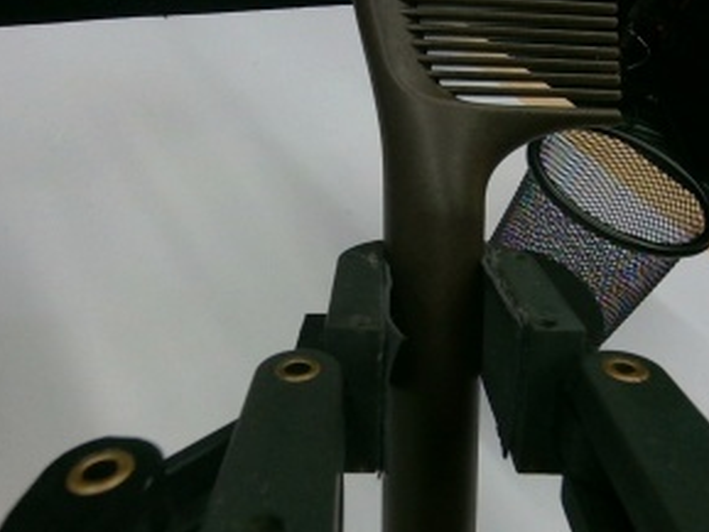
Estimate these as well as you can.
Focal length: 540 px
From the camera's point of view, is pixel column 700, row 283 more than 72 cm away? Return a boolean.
False
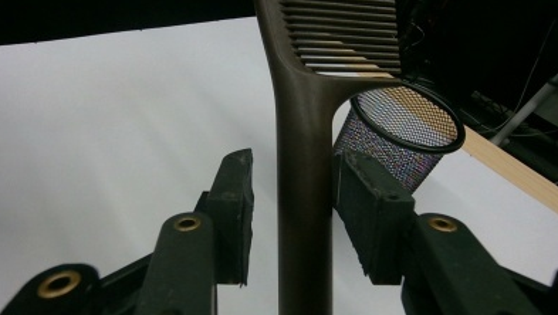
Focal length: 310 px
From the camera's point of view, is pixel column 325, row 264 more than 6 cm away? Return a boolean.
True
